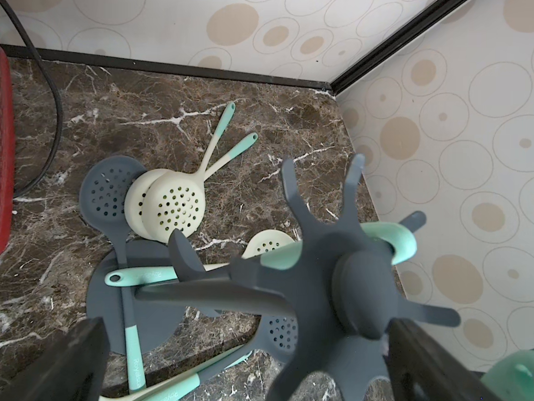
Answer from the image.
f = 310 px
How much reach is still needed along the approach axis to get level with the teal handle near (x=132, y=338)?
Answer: 7.6 inches ahead.
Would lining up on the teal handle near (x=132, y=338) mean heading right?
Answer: no
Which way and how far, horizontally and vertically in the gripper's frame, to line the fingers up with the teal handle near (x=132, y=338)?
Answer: The gripper should go 5.8 inches left and 11.3 inches down.
